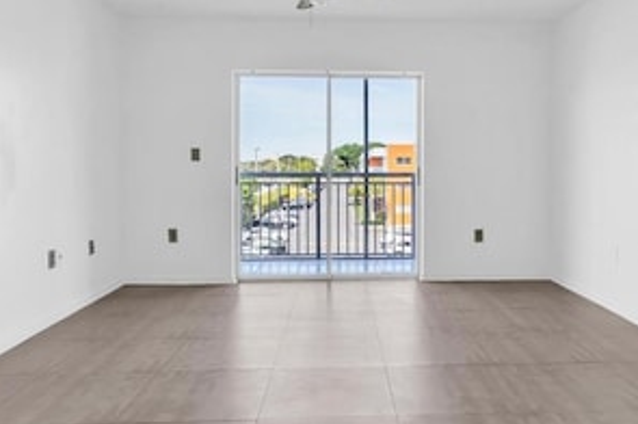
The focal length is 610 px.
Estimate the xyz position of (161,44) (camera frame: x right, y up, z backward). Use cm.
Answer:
(-138, 149, -537)

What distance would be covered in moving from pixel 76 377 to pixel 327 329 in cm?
150

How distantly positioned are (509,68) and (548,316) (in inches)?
92.6

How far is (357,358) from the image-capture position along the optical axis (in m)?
3.43

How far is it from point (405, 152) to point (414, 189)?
502mm

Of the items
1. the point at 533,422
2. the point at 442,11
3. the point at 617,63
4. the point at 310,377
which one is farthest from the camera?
the point at 442,11

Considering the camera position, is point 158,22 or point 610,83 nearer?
point 610,83

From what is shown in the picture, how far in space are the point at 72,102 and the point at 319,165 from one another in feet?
7.88

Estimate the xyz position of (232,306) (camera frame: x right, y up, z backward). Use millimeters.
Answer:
(-634, -692, -4712)

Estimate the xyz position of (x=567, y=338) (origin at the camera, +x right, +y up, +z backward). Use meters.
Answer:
(1.54, -0.77, -3.69)

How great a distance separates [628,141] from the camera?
158 inches

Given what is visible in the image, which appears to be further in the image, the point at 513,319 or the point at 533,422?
the point at 513,319

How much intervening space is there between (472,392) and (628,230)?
1.98 meters

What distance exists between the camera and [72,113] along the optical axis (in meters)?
4.45

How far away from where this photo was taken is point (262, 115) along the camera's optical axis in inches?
229

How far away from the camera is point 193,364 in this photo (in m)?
3.38

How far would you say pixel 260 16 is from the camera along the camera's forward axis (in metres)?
5.23

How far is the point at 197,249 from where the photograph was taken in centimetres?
553

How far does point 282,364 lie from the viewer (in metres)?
3.35

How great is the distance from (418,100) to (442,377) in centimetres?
303

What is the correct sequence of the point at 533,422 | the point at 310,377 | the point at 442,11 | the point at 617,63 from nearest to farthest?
the point at 533,422, the point at 310,377, the point at 617,63, the point at 442,11

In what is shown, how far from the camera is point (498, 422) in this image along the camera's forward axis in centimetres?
253
